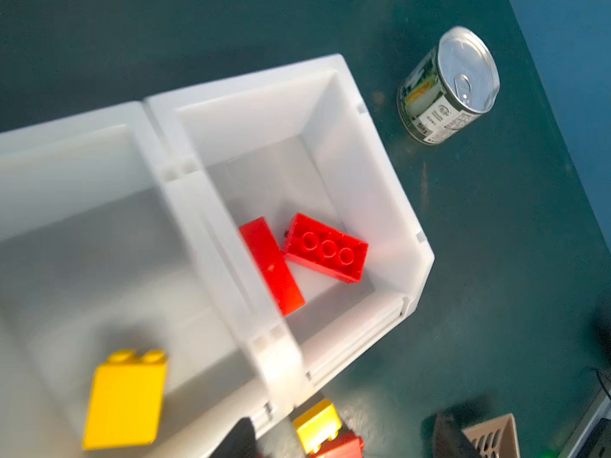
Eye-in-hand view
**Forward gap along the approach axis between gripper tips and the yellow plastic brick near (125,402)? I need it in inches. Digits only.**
1.8

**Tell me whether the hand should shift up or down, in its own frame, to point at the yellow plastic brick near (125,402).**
down

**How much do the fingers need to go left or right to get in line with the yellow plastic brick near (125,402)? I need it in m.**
0.115 left

